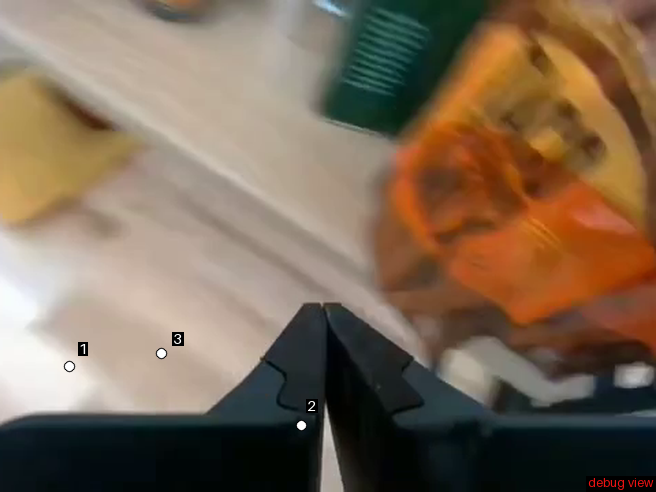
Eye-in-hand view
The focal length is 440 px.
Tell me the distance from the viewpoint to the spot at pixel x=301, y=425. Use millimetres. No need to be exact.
In camera coordinates, the spot at pixel x=301, y=425 has a depth of 35 millimetres.
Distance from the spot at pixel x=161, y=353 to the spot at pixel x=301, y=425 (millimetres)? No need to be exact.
The spot at pixel x=301, y=425 and the spot at pixel x=161, y=353 are 259 millimetres apart.
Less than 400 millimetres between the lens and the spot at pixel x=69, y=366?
Yes
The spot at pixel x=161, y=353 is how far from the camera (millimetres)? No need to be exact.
The range from the camera to the spot at pixel x=161, y=353 is 267 millimetres.
